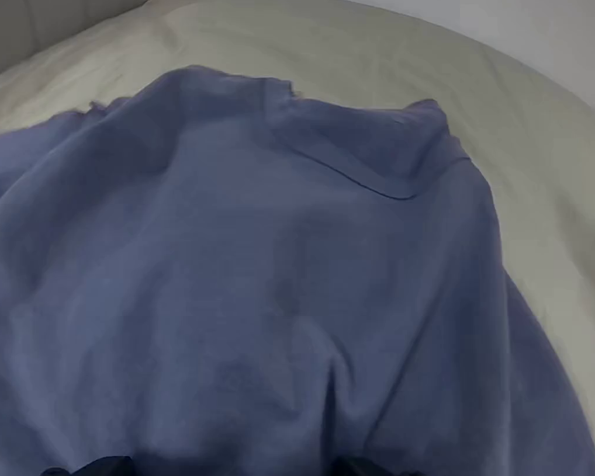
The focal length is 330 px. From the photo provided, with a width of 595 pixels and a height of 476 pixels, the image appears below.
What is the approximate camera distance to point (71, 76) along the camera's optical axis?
0.842 feet

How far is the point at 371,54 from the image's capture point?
33.2 cm

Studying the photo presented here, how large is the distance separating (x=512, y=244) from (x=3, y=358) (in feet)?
0.93

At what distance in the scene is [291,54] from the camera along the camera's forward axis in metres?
0.29

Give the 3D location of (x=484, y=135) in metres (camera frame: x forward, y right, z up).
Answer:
(0.247, 0.154, 0.091)

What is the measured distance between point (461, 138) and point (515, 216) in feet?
0.25

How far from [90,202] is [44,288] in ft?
0.19

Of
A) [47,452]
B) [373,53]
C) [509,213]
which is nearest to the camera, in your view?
[47,452]

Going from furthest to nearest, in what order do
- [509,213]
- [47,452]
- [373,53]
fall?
1. [373,53]
2. [509,213]
3. [47,452]

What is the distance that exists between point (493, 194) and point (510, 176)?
0.04 meters

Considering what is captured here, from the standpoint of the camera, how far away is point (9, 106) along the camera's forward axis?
224 millimetres

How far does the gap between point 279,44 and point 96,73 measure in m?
0.18

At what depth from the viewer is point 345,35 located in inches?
14.61

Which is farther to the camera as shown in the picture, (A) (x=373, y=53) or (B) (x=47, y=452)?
(A) (x=373, y=53)

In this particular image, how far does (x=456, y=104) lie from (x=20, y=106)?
0.39m

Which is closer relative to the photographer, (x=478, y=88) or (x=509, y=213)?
(x=509, y=213)

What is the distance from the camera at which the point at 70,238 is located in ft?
0.54

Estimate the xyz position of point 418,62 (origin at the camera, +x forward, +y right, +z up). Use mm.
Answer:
(345, 143, 206)

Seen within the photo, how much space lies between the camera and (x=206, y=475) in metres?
0.10

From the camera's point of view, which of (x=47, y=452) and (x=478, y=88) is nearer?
(x=47, y=452)

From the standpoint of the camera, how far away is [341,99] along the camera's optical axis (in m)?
0.24

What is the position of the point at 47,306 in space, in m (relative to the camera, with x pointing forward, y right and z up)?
(0.139, -0.131, -0.030)

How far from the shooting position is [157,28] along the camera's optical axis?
13.97 inches
